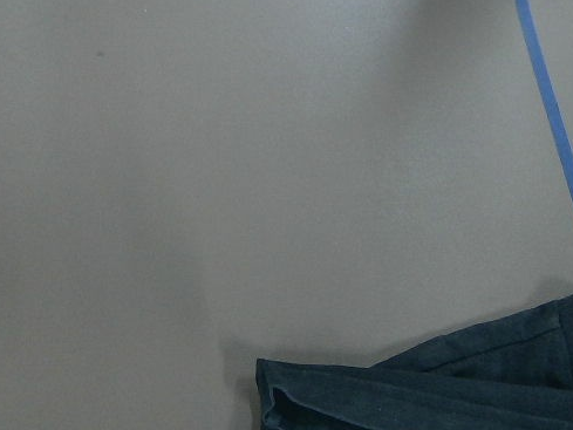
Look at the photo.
deeper object, the surface at <533, 301> vs the surface at <67, 394>: the surface at <533, 301>
distance between the surface at <67, 394> and the surface at <268, 101>: 19 cm
dist the surface at <533, 301> to the surface at <490, 229>: 5 cm
the surface at <191, 179> distance from lens: 29 cm
the surface at <11, 8> distance to camera: 31 cm
